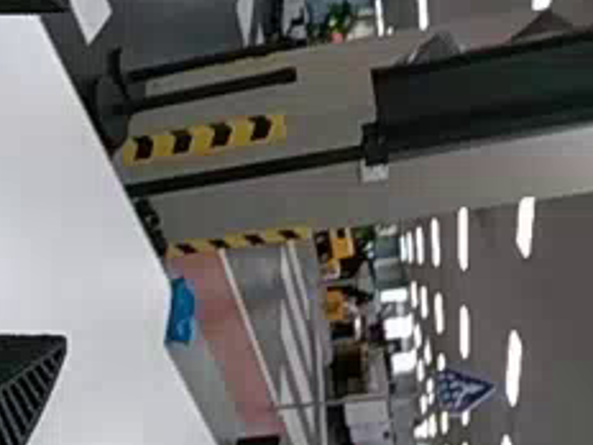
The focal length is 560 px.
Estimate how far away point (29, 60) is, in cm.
56.7
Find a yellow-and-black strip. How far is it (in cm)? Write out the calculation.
Pixel: (254, 131)
Edges: (125, 154), (285, 124)
Size in pixels = sqrt((285 - 125)^2 + (154 - 124)^2) = 163 px
True size: about 77.1 cm
Distance from the camera = focal length * true size / size in pixels = 560 * 77.1 / 163 = 264.9 cm
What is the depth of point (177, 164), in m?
2.700
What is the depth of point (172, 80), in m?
3.257
